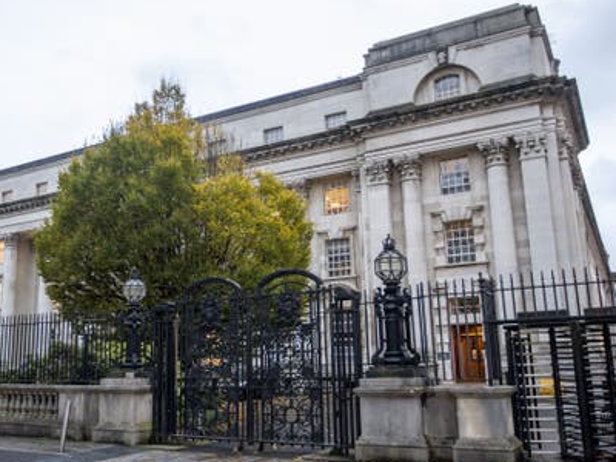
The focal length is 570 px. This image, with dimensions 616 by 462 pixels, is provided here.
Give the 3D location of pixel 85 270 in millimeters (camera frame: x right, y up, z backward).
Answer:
(-7615, -1341, -18787)

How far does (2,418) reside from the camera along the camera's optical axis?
12.7 meters

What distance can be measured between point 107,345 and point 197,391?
302 centimetres

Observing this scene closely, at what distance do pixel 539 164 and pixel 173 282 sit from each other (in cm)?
2053

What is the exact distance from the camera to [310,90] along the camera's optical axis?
3799 cm

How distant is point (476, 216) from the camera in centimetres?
3187

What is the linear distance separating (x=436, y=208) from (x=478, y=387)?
2460 cm

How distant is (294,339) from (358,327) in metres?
1.26

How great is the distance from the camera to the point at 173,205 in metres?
18.8

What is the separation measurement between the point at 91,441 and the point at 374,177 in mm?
24762

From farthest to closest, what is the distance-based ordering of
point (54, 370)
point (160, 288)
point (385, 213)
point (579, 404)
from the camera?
point (385, 213)
point (160, 288)
point (54, 370)
point (579, 404)

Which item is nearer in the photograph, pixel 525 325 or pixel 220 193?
pixel 525 325

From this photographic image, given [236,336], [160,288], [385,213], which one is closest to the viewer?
[236,336]

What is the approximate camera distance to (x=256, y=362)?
35.6 ft

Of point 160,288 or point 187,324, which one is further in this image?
point 160,288

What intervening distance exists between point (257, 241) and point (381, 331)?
10031 millimetres

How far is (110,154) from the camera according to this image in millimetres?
19382

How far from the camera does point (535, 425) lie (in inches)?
405

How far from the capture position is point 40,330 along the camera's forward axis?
44.4 ft

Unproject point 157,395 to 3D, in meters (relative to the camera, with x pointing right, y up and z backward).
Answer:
(-3.14, -3.43, -11.59)

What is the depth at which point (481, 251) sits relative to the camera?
102 ft

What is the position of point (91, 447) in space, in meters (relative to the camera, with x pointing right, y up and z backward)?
(-4.24, -4.25, -10.70)

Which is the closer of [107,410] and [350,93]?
[107,410]
